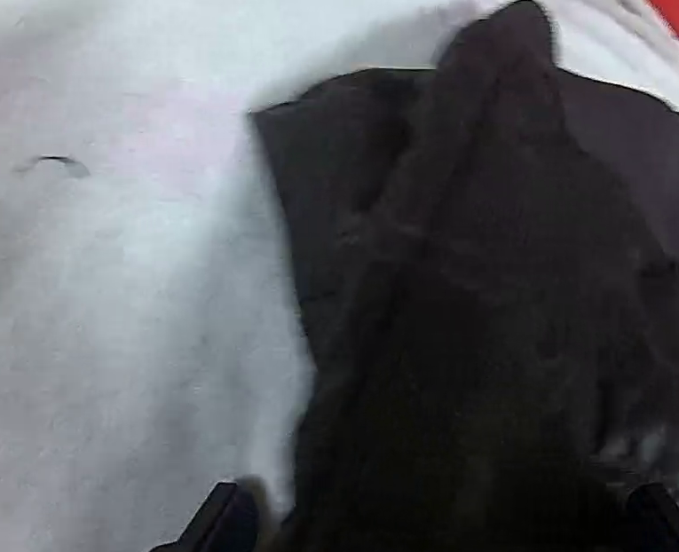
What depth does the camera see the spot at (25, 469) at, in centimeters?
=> About 9 cm
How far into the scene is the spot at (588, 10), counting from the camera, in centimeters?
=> About 32 cm
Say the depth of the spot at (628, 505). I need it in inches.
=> About 4 in
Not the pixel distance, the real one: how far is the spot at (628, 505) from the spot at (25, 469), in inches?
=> About 5 in
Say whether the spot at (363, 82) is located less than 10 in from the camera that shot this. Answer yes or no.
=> Yes
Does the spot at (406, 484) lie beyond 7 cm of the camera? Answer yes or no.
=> Yes
